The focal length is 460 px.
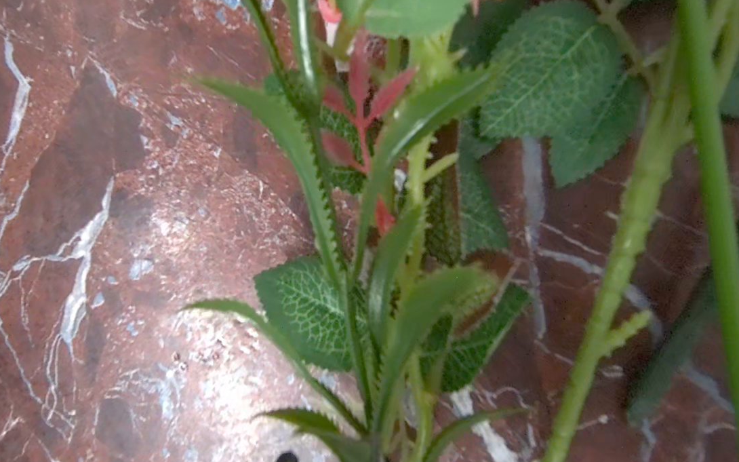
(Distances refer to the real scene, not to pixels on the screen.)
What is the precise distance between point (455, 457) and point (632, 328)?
0.198 feet

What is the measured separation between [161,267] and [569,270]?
0.417 feet

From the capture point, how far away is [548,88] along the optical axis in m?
0.12

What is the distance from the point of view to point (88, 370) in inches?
5.92

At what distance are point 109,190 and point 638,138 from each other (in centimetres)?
16.4

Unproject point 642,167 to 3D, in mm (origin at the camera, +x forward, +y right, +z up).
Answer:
(121, 68, 15)

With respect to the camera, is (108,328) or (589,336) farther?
(108,328)

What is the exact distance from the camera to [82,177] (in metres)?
0.15

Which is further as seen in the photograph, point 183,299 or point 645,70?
point 183,299

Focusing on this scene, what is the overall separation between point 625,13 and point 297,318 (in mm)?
122

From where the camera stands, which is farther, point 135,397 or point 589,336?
point 135,397

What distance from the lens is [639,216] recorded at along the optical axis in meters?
0.12

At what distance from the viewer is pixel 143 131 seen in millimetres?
146

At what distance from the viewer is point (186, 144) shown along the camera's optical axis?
145mm

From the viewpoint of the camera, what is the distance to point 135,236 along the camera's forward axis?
0.15 m

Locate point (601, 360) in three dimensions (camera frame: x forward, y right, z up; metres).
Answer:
(0.138, 0.065, -0.034)

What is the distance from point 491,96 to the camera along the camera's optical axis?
12.6cm

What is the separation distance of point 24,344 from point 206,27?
12.1 centimetres

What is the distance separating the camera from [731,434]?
136 mm

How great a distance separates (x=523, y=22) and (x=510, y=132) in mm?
27

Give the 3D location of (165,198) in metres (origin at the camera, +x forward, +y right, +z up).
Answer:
(0.146, -0.068, 0.010)
